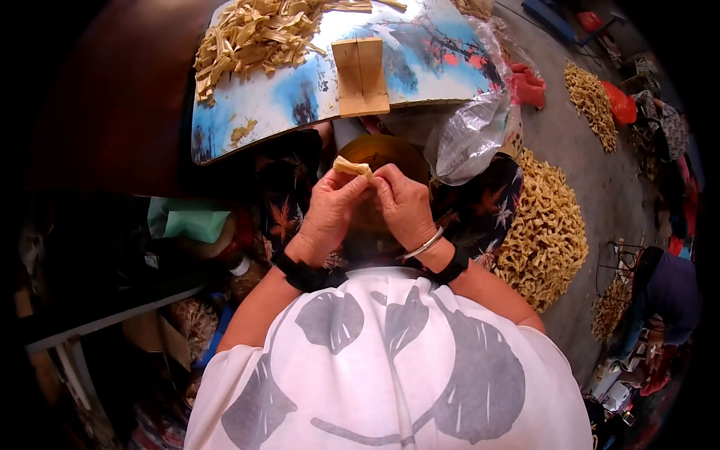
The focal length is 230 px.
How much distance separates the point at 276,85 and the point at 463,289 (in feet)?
1.433

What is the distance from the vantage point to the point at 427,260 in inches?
11.95

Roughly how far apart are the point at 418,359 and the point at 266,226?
1.129 ft

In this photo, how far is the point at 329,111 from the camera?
30.7 centimetres

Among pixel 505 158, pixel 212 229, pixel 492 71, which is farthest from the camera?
pixel 212 229

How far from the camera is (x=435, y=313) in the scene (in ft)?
0.737

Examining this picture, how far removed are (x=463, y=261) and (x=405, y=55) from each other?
1.159 ft

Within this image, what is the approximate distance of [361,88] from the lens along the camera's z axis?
0.288 metres

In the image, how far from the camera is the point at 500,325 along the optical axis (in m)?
0.202

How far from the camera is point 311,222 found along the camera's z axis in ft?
0.990

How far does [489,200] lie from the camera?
390 mm

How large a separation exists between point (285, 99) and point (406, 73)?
20.3 centimetres

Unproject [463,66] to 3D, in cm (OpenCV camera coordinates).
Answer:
(18.4, -31.6, 28.7)

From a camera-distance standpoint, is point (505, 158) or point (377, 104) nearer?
point (377, 104)

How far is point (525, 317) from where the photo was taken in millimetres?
262

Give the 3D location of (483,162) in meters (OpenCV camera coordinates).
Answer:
(0.193, -0.128, 0.308)

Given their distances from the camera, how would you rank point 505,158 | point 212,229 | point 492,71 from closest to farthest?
point 492,71
point 505,158
point 212,229

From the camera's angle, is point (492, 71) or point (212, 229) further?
point (212, 229)

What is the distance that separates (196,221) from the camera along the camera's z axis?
0.570 metres

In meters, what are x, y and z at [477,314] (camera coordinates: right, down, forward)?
(0.129, 0.076, 0.221)

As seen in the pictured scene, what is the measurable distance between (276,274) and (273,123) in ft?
0.768

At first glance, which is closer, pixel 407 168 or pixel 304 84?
pixel 304 84

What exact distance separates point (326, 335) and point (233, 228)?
2.173ft
